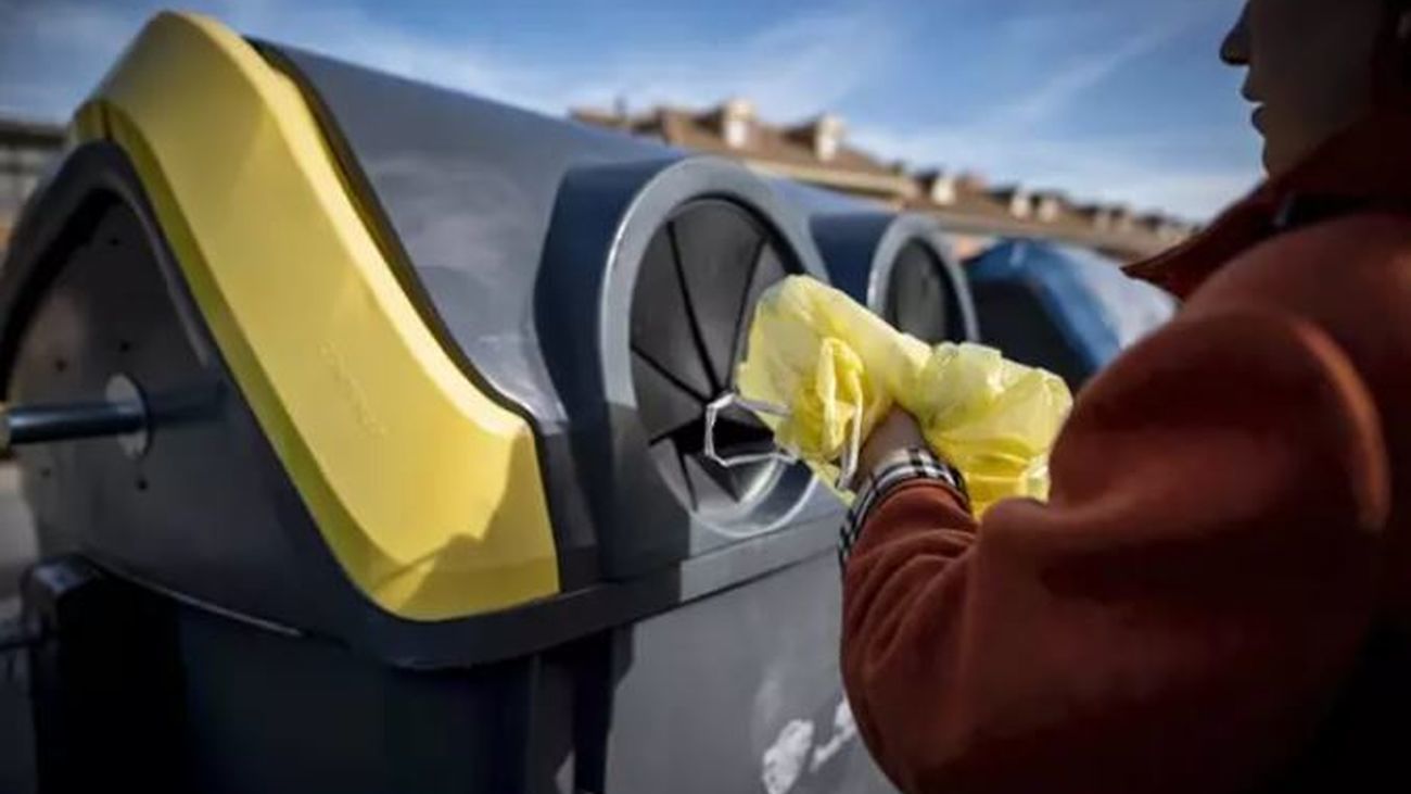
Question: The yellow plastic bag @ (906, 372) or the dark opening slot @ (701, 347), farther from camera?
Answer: the dark opening slot

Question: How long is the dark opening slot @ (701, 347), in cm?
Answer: roughly 42.9 centimetres

